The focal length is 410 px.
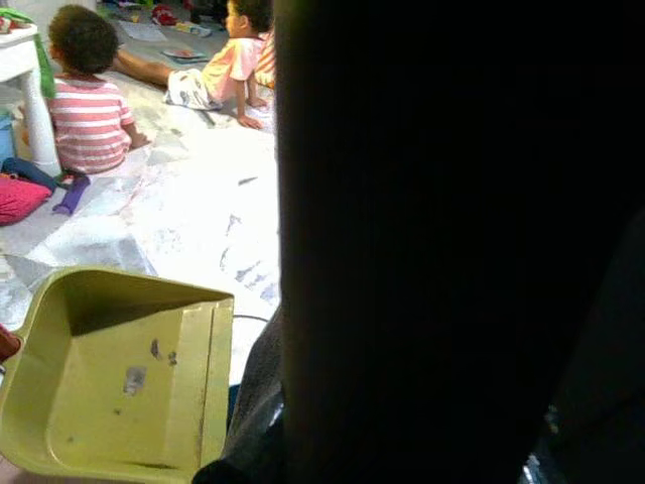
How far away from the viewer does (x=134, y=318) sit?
0.583 m

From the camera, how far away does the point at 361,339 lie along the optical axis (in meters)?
0.068

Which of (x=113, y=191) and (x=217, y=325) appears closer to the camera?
(x=217, y=325)

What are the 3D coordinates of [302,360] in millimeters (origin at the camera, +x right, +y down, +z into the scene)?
(-3, 21, 72)

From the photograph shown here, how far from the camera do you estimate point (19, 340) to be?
441 mm

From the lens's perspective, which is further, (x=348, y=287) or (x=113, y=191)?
(x=113, y=191)

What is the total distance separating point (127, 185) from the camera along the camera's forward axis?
4.185ft

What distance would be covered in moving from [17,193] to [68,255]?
0.217m

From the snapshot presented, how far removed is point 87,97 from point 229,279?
0.646m

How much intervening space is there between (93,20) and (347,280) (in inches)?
51.95

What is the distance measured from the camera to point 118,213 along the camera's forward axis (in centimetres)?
117.8

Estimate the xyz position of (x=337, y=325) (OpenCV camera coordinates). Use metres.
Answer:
(0.002, 0.014, 0.068)

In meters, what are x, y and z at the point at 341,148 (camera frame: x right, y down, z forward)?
(0.003, -0.014, 0.064)

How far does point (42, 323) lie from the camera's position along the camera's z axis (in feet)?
1.555

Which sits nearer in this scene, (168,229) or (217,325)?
(217,325)

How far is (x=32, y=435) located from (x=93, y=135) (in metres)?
0.951

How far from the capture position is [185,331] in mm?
602

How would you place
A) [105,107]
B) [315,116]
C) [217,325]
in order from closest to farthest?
[315,116], [217,325], [105,107]

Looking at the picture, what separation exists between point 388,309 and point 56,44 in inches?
52.06

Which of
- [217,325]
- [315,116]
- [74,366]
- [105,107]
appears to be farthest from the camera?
[105,107]

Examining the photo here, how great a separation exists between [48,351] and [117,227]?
70.9 cm

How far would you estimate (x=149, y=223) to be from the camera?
3.874 ft

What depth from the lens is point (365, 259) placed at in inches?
2.60
